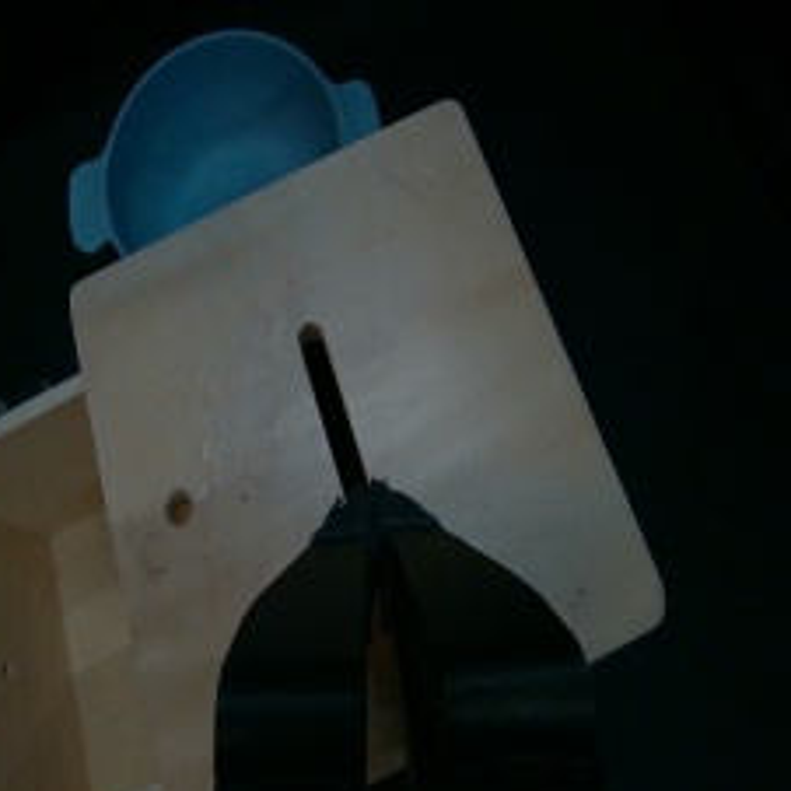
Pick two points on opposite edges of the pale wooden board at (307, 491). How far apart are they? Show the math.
Actual size ≈ 14.6 cm
Edge pixels: (120, 571), (574, 378)
Size in the image = √((574 - 120)² + (571 - 378)²) = 493 px
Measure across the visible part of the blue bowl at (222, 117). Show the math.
Actual size ≈ 13.0 cm
Edge pixels: (72, 191), (316, 69)
Size in the image = √((316 - 72)² + (191 - 69)²) = 273 px
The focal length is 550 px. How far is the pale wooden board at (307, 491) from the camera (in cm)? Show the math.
Depth = focal length × actual size / size in the image = 550 × 14.6 / 493 = 16.3 cm
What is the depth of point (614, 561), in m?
0.156
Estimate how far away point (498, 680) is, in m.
0.073
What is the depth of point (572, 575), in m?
0.157
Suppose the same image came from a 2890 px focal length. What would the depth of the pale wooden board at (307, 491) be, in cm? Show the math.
Depth = focal length × actual size / size in the image = 2890 × 14.6 / 493 = 85.6 cm
